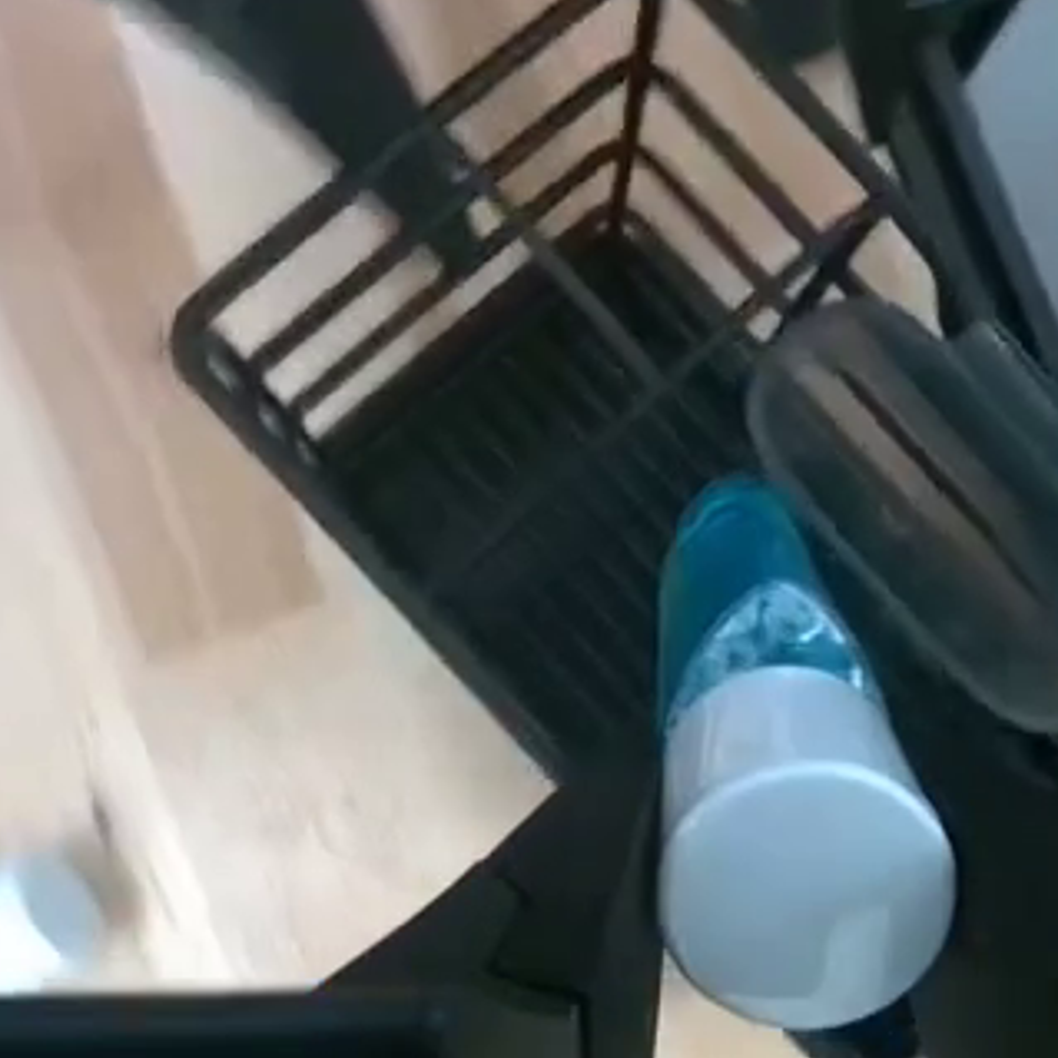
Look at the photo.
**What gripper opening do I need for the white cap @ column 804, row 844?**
2.1 centimetres.

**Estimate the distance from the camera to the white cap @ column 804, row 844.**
8.1 centimetres.

